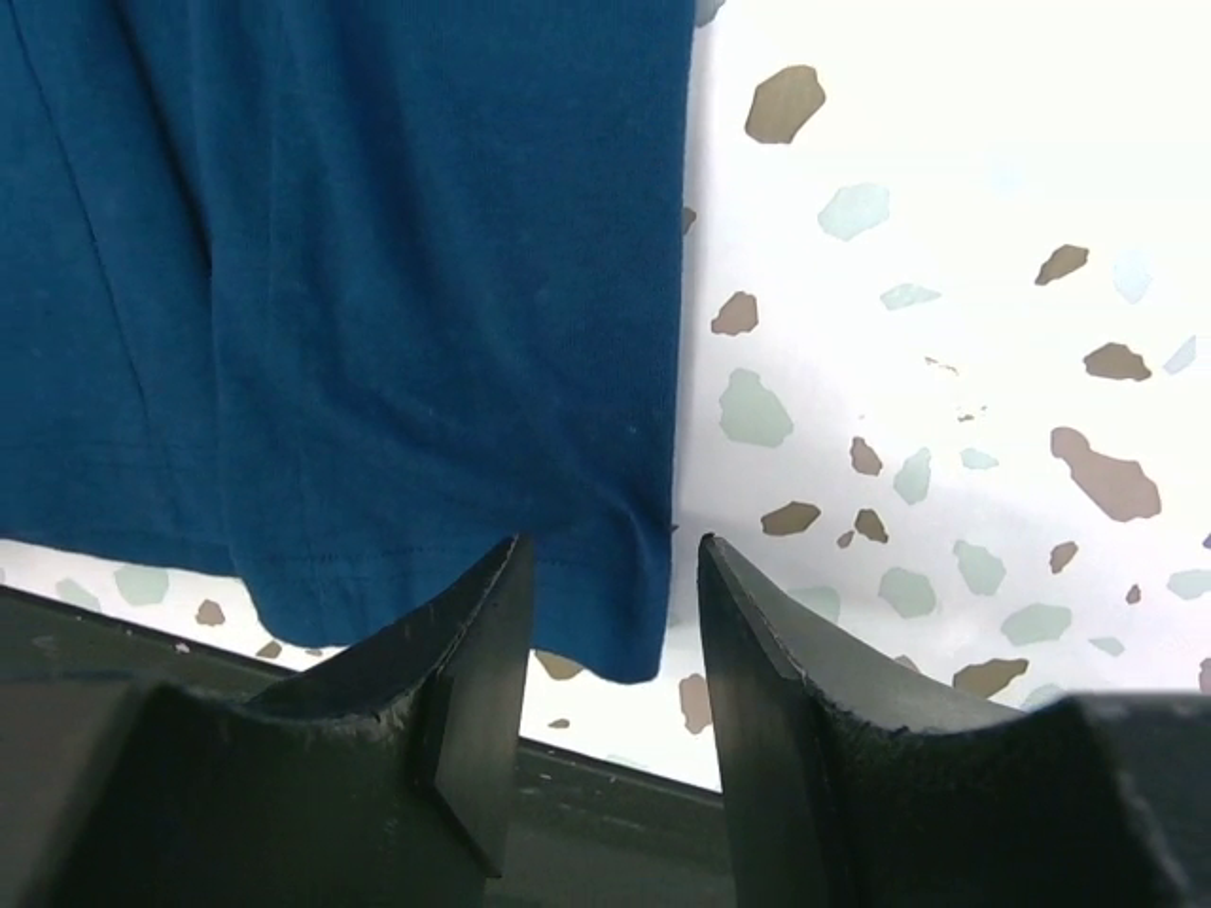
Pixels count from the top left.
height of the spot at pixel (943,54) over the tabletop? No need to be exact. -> It's 0 millimetres up.
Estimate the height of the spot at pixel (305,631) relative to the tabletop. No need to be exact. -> Its height is 15 millimetres.
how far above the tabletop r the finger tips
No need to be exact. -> The tips are 35 millimetres up.
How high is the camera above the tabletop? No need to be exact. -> It's 163 millimetres up.
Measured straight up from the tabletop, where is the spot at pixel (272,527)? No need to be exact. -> It's 15 millimetres up.
